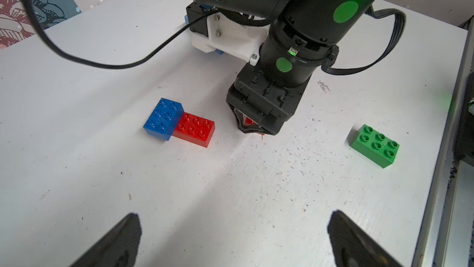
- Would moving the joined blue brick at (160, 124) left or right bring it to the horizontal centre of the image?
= right
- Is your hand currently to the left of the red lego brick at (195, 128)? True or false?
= False.
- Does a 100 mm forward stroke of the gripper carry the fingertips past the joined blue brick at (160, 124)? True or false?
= False.
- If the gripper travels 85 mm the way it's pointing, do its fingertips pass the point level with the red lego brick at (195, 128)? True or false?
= False.
